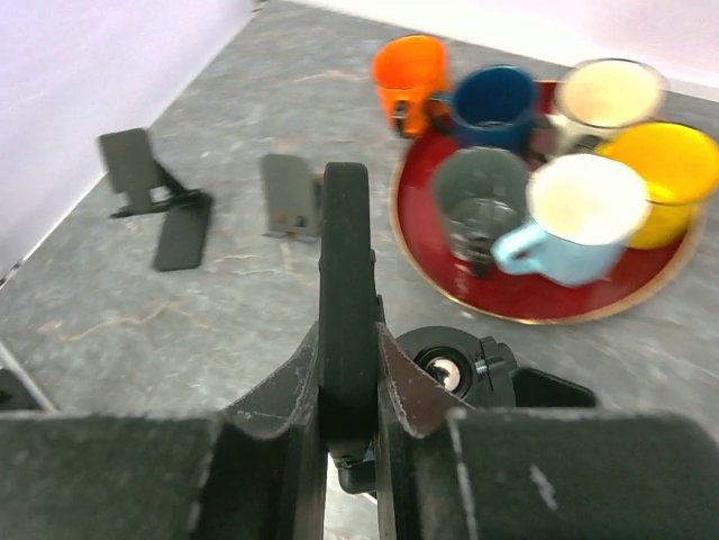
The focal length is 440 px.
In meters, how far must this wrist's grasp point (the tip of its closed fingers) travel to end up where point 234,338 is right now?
0.39

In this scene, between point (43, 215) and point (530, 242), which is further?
point (43, 215)

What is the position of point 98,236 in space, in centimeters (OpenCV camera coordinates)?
(-38.0, -5.0, 63.8)

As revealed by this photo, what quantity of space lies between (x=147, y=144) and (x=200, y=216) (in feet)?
0.41

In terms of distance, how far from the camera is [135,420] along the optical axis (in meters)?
0.03

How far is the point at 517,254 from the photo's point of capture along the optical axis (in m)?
0.37

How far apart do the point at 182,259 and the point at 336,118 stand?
283mm

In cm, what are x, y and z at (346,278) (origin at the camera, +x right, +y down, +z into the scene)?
(-0.3, 0.2, 11.7)

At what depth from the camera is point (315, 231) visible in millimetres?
511

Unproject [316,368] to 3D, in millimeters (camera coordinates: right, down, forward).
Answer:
(-10, 23, 103)

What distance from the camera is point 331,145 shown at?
59.3cm

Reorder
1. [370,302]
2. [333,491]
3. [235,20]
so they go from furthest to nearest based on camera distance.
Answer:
[235,20]
[333,491]
[370,302]

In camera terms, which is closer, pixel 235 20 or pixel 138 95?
pixel 138 95

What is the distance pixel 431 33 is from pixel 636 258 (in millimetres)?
440

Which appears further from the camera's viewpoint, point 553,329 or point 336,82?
point 336,82

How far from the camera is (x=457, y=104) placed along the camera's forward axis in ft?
1.54

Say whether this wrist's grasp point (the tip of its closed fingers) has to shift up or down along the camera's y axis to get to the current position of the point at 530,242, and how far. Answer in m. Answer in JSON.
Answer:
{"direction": "up", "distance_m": 0.044}

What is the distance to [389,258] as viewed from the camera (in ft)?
1.63

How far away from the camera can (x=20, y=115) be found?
25.20 inches

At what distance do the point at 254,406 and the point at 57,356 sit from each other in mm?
613

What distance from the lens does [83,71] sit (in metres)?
0.68

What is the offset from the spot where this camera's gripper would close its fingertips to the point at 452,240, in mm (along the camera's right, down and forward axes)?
(95, -51, 286)

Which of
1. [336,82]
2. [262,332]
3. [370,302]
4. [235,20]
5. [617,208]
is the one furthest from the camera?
[235,20]

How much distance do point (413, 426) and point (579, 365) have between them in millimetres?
389

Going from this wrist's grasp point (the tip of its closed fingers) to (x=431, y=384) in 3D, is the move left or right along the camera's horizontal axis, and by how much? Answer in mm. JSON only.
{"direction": "right", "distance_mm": 17}

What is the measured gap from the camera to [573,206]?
1.122 feet

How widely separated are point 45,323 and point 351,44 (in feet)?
1.96
